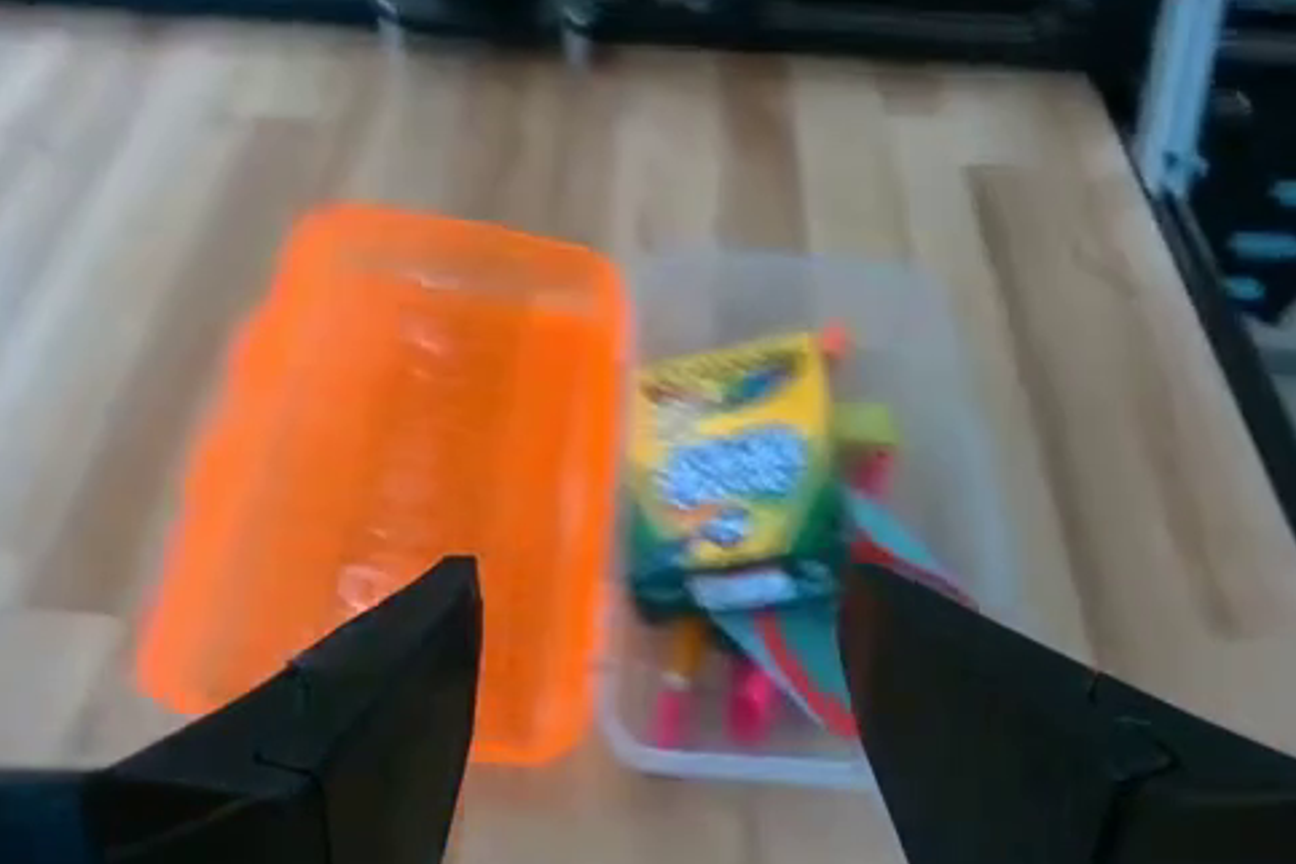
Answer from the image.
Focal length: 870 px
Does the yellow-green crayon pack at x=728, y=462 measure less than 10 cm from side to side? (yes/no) yes
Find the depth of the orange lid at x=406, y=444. Estimated at 35.5 cm.
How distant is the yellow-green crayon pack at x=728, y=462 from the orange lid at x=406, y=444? About 13.6 cm, straight-line.
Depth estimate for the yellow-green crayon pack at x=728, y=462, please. Maybe 29.6 cm.
